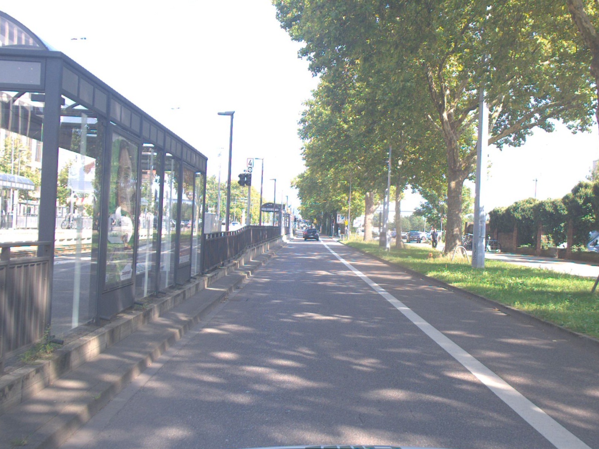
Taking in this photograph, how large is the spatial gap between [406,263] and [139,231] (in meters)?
16.3

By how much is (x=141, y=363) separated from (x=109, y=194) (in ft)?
6.33

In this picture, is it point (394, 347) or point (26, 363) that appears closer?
point (26, 363)

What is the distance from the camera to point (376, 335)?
8.26 meters

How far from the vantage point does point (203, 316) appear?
990 cm

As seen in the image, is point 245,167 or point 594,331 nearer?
point 594,331

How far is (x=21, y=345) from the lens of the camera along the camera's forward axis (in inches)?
194

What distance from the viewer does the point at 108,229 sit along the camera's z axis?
23.0 feet

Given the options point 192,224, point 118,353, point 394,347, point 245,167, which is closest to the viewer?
point 118,353

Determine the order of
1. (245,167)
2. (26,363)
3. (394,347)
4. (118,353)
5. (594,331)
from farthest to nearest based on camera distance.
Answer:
(245,167) > (594,331) > (394,347) > (118,353) > (26,363)

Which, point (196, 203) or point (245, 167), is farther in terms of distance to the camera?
point (245, 167)

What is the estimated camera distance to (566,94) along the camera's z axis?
2550 centimetres

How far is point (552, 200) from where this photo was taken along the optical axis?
39.6m

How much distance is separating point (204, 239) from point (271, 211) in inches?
1664

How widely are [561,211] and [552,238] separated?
1928mm

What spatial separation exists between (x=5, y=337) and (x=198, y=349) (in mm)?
2835

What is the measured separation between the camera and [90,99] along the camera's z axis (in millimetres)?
6296

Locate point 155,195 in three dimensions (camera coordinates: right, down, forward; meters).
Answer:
(-2.15, -0.42, 9.11)

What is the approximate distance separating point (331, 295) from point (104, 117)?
7.39 meters

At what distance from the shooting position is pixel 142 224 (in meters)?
8.23

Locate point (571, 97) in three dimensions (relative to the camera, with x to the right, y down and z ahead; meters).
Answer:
(11.49, -5.10, 25.14)

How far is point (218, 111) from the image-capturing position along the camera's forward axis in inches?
772

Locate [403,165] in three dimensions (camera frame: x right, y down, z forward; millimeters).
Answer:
(8206, -4433, 47244)
